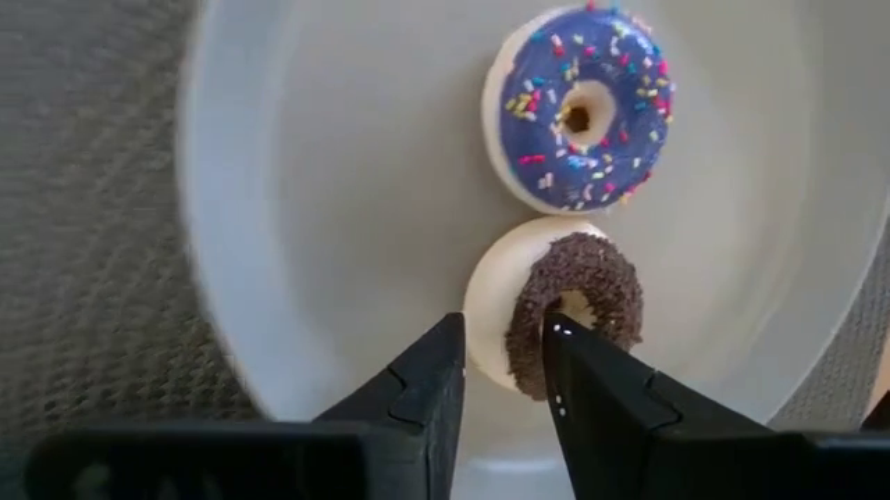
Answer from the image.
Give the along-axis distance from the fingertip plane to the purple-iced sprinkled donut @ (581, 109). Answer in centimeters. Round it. 2
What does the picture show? A black gripper reaches over a pale round plate holding two donuts, one with purple-blue icing and colourful sprinkles and one with a dark brown crumbly topping.
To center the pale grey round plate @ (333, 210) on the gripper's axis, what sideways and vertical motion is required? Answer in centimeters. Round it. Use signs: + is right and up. (-4, 3)
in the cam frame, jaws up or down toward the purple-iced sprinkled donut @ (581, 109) up
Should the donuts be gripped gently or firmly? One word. Gently
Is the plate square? No, the plate is round.
